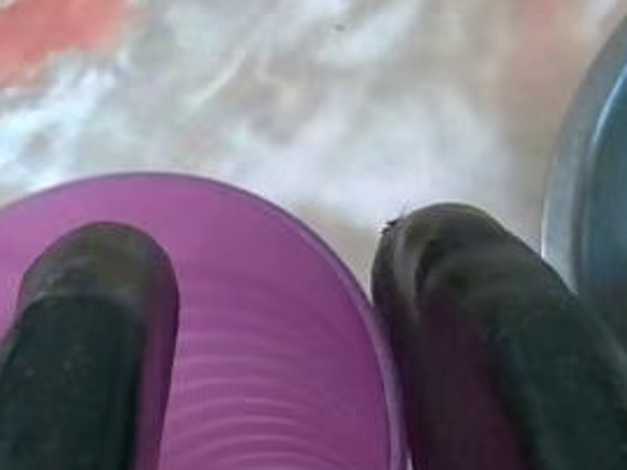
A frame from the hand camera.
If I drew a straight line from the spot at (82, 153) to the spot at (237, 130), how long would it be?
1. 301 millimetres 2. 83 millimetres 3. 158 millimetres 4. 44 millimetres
4. 44 millimetres
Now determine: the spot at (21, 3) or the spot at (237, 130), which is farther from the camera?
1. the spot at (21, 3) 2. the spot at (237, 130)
1. the spot at (21, 3)
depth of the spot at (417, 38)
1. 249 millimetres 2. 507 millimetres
1. 249 millimetres
